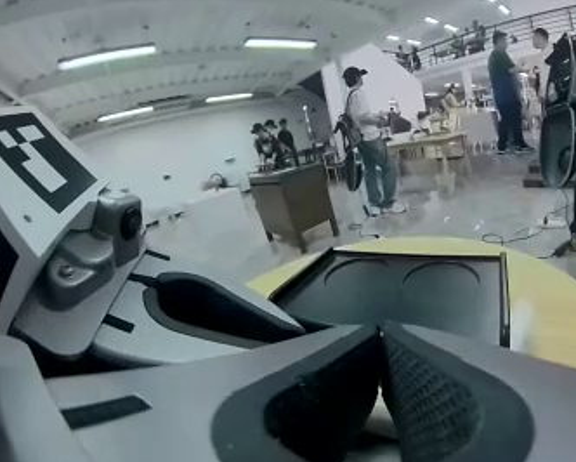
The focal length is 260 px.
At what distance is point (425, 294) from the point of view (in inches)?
9.72

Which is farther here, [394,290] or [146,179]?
[146,179]

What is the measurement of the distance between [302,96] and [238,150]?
178.6 centimetres

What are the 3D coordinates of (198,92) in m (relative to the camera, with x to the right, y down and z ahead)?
(-2.011, -2.774, 5.271)

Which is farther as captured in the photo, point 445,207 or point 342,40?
point 342,40

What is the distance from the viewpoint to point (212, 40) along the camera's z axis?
3.66 m

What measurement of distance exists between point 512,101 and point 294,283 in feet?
13.56

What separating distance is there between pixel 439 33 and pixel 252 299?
18.381 feet

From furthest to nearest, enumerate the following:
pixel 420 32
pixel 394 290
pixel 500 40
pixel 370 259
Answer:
pixel 420 32 → pixel 500 40 → pixel 370 259 → pixel 394 290

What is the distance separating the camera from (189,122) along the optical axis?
18.287 feet

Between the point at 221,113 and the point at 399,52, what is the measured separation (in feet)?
12.91

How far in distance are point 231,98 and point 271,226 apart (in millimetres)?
3756

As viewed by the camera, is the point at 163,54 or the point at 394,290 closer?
the point at 394,290

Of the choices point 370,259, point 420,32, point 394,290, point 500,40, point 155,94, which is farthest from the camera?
point 155,94

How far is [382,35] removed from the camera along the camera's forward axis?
3576mm

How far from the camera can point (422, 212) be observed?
2577 millimetres

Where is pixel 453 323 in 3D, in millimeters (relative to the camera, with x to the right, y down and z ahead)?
(138, 87, 195)

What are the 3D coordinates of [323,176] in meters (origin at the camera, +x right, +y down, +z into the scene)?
(0.343, -0.550, 2.625)

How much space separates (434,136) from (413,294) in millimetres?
3438

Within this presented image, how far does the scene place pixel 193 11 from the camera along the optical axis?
2.73 metres

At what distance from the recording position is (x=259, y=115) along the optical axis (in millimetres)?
5500

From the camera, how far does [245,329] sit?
0.17 meters

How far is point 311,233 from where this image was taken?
3.03 metres
